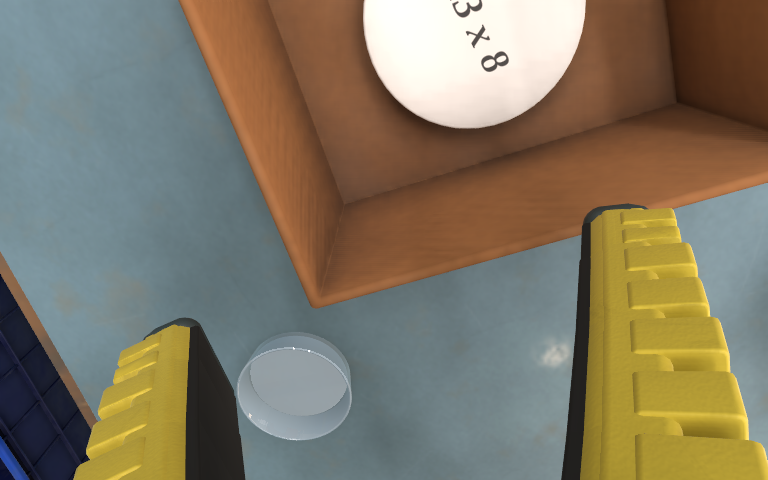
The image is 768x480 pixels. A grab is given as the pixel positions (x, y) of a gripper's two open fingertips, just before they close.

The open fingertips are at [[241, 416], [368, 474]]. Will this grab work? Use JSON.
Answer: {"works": false, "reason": "slips"}

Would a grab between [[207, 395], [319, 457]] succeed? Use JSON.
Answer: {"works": false, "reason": "slips"}

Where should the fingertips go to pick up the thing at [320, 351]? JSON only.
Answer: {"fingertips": [[225, 362], [370, 396]]}

